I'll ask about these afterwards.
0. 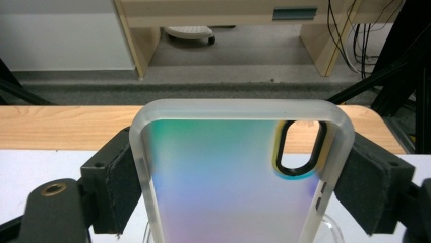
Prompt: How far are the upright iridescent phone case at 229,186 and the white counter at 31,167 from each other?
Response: Best guess: 25.2 centimetres.

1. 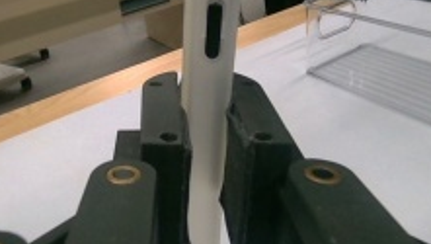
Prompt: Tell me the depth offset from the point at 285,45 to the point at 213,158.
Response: Around -40.1 centimetres, I think.

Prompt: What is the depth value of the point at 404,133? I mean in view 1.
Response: Close to 34.2 centimetres.

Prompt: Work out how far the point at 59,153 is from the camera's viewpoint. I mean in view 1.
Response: It's roughly 35.3 centimetres from the lens.

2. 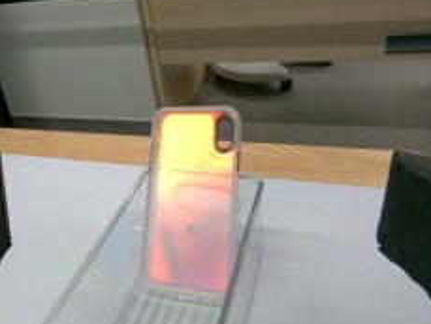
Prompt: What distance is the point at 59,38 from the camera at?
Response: Somewhere near 158.0 centimetres.

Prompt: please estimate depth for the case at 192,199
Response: I'd estimate 32.7 centimetres.

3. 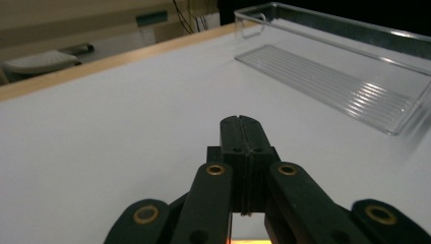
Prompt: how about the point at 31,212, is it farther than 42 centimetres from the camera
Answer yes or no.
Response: No

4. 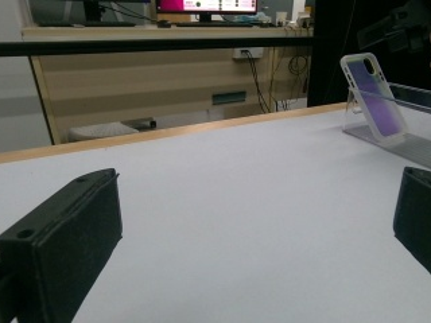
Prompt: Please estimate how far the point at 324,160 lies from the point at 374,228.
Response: Close to 13.9 centimetres.

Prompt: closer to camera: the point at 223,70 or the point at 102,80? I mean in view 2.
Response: The point at 102,80 is closer.

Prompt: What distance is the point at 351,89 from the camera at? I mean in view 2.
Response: The camera is 194.0 centimetres from the point at 351,89.

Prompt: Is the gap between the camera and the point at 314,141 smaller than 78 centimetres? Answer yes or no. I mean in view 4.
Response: Yes

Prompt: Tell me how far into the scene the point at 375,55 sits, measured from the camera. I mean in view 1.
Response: 43.0 centimetres from the camera.

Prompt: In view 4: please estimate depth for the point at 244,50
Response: Somewhere near 154.2 centimetres.

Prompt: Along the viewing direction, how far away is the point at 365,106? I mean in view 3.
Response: Around 26.6 centimetres.

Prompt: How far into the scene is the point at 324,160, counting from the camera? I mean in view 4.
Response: About 37.9 centimetres from the camera.

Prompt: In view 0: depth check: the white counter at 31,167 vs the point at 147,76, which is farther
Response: That would be the point at 147,76.

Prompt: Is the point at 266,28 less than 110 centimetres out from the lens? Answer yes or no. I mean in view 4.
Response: No

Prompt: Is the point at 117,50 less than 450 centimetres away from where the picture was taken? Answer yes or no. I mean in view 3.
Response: Yes

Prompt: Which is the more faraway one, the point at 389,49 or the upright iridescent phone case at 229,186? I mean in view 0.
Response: The point at 389,49 is deeper.

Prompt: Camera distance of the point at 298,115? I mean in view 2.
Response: 178.6 centimetres or so.

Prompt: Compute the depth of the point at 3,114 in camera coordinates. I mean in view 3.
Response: Close to 26.2 centimetres.

